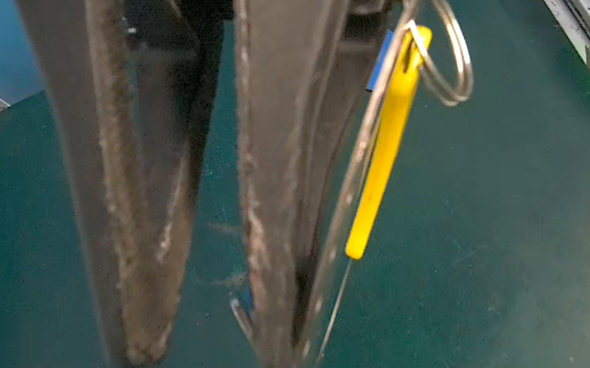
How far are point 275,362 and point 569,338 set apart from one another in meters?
0.35

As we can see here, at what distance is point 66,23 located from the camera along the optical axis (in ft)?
0.22

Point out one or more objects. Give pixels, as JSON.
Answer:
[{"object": "keyring", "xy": [380, 139]}]

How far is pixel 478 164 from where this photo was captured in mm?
422

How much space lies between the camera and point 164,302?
79 mm

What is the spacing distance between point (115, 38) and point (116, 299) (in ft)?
0.11

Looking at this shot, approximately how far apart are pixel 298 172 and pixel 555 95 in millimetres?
420

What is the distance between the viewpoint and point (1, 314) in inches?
21.61

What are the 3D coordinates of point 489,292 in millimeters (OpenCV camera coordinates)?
(141, 73, 386)

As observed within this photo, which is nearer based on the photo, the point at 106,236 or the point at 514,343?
the point at 106,236

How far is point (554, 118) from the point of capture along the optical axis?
0.41 meters

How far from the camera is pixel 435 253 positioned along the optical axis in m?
0.41

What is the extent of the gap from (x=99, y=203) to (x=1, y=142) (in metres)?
0.69

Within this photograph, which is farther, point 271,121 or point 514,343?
point 514,343

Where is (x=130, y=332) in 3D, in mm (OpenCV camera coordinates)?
(-23, 19, 73)

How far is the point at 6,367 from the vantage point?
1.708 ft

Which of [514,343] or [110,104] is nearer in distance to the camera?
[110,104]

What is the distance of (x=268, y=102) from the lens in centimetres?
6.4
